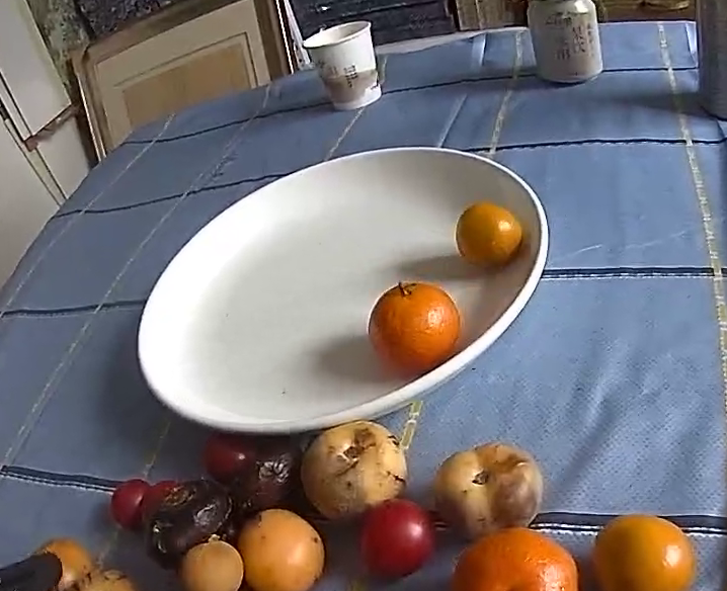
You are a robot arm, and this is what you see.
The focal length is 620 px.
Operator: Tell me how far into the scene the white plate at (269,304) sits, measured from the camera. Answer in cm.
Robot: about 40.6 cm
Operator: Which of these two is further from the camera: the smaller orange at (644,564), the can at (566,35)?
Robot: the can
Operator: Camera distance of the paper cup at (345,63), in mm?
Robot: about 621 mm
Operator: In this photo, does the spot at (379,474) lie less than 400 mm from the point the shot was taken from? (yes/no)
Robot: yes
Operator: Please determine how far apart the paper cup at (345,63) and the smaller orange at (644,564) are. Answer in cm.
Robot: about 56.3 cm
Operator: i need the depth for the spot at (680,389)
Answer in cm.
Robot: about 26.9 cm
